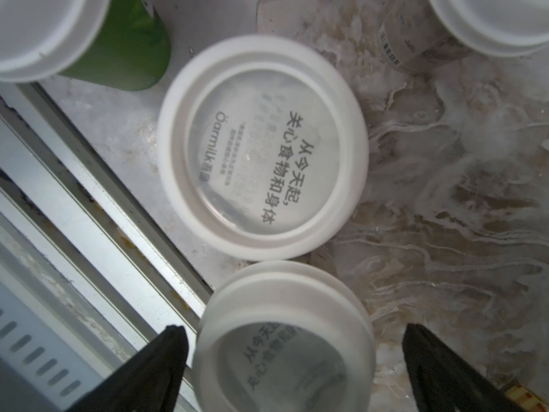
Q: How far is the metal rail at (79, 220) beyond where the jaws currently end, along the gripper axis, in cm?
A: 6.3cm
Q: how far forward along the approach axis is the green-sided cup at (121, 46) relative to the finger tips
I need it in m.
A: 0.047m
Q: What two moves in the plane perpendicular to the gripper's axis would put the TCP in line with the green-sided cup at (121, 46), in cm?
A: 7.2cm left, 10.0cm up
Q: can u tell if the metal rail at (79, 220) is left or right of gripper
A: left
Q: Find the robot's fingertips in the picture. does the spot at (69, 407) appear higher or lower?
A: lower
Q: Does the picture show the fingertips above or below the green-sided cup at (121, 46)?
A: below
